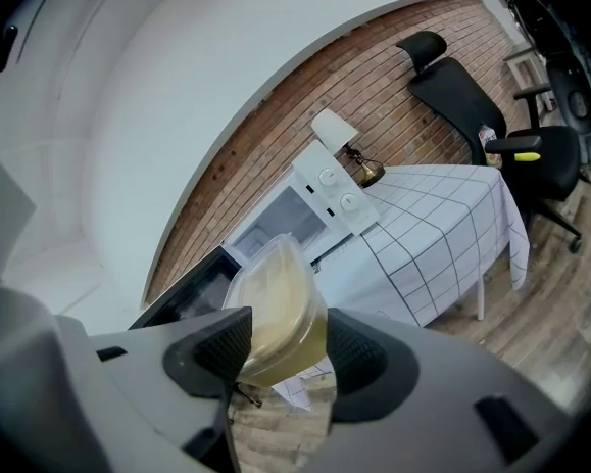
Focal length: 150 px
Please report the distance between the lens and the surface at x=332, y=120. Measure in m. 0.553m
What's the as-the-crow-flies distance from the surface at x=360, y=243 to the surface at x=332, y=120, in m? 0.539m
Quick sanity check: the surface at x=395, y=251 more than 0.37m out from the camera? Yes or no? No
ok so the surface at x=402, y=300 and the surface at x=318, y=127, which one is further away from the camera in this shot The surface at x=318, y=127
